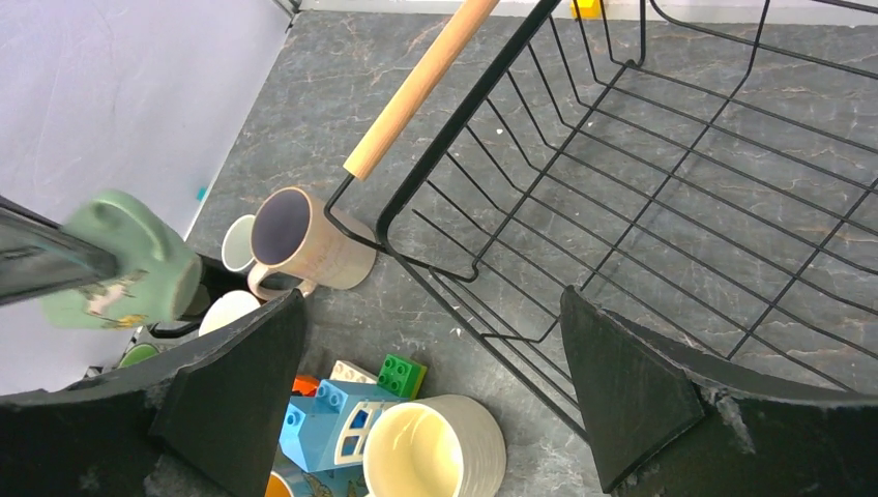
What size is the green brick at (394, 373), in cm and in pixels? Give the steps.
Real span ≈ 4.1 cm
Edge pixels: (381, 368), (420, 384)
Span in the image = √((420 - 381)² + (384 - 368)²) = 42 px
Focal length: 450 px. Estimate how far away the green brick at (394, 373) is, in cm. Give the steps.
Depth = focal length × real span / span in the image = 450 × 4.1 / 42 = 43.9 cm
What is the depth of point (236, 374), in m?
0.098
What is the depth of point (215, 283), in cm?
53.1
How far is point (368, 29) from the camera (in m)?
0.660
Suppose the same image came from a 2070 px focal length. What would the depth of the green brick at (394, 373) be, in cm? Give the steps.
Depth = focal length × real span / span in the image = 2070 × 4.1 / 42 = 202.1 cm
